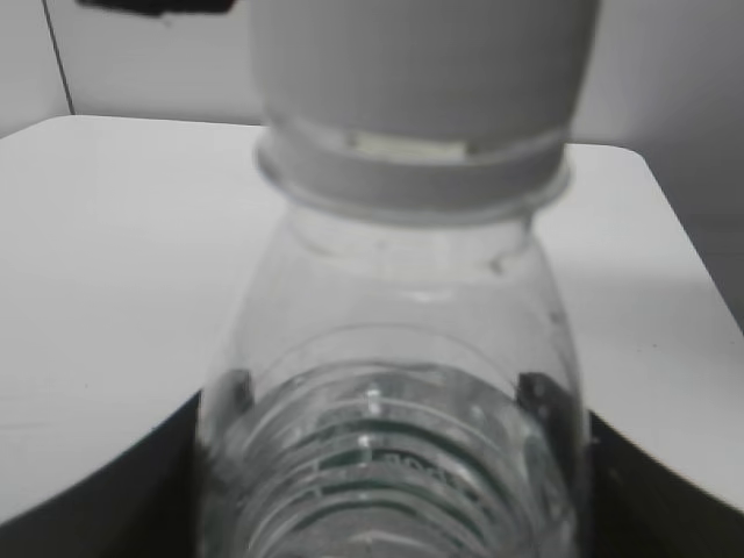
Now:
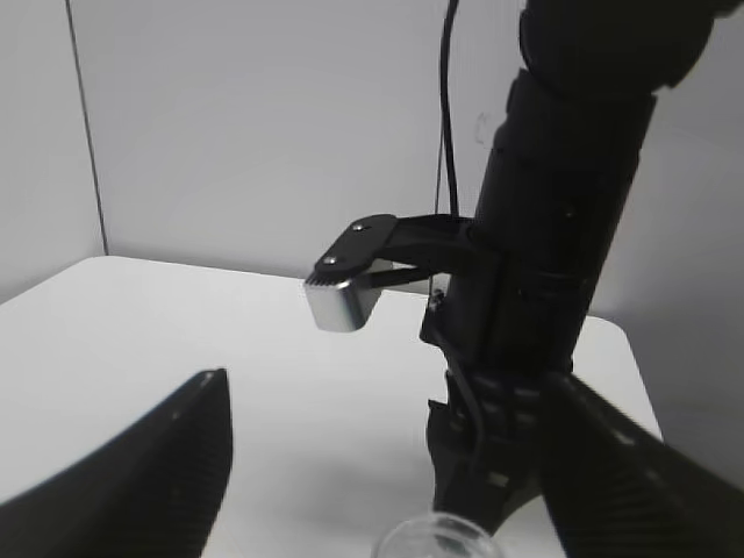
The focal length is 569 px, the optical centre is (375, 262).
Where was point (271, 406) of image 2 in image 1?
[254, 229]
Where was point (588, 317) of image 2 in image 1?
[604, 148]
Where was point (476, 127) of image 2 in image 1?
out of view
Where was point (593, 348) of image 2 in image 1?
[611, 172]
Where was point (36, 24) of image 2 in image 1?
out of view
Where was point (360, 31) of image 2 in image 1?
out of view
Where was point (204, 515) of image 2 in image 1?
on the gripper
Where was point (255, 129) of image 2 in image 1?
out of view
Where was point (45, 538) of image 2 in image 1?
on the gripper
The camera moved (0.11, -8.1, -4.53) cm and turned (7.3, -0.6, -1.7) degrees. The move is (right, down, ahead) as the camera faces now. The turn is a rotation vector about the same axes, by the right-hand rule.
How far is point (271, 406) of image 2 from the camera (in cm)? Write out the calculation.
In image 1: (254, 229)
Lens distortion: small
Corrected for the turn = (254, 229) rotated by (-7.3, 0.6, 1.7) degrees = (260, 298)
Disparity in y = 298 - 406 = -108 px
Pixels from centre = 298 - 262 = 36 px
Depth = (focal length * move down - pixels from centre * move ahead) / disparity = (569 * (-8.1) - 36 * (-4.53)) / (-108) = (-4608.9 - (-163.08)) / (-108) = -4445.82 / (-108) = 41.2 cm
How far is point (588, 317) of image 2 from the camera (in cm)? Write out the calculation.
In image 1: (604, 148)
Lens distortion: small
Corrected for the turn = (604, 148) rotated by (-7.3, 0.6, 1.7) degrees = (609, 228)
Disparity in y = 228 - 317 = -89 px
Pixels from centre = 228 - 262 = -34 px
Depth = (focal length * move down - pixels from centre * move ahead) / disparity = (569 * (-8.1) - (-34) * (-4.53)) / (-89) = (-4608.9 - 154.02) / (-89) = -4762.92 / (-89) = 53.5 cm
